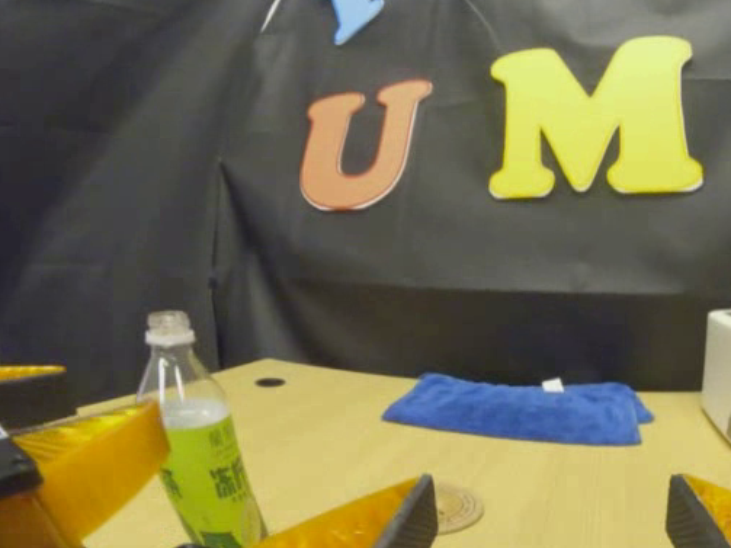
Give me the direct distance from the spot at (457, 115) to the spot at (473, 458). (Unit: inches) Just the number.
27.9
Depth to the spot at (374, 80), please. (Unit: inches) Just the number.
41.1
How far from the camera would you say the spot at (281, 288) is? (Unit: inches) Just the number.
45.1
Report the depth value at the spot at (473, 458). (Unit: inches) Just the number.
19.3
